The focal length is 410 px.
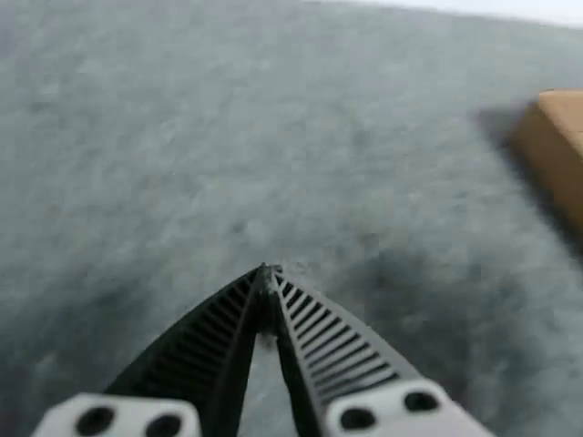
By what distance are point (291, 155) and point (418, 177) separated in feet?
0.289

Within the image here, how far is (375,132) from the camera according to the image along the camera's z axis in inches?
11.88

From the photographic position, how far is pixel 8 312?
0.620 ft

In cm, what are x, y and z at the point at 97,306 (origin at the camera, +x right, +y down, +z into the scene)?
(-9.2, 4.1, 19.7)

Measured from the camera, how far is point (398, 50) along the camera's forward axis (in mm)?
378

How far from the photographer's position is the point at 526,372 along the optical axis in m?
0.208

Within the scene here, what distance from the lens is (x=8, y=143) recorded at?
0.810ft

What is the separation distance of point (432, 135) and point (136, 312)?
0.238m

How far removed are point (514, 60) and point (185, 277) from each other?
0.377 meters

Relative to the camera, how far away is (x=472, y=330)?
21.7 cm

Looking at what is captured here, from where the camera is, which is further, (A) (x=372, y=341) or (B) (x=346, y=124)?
(B) (x=346, y=124)

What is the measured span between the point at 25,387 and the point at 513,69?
1.446 ft

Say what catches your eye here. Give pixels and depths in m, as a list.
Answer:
- cardboard box [557,137]: 0.265 m

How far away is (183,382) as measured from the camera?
8.6 cm

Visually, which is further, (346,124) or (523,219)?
(346,124)

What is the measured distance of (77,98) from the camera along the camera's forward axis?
278 mm

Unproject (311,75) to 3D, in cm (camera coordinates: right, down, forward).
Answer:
(1.7, -11.8, 33.4)
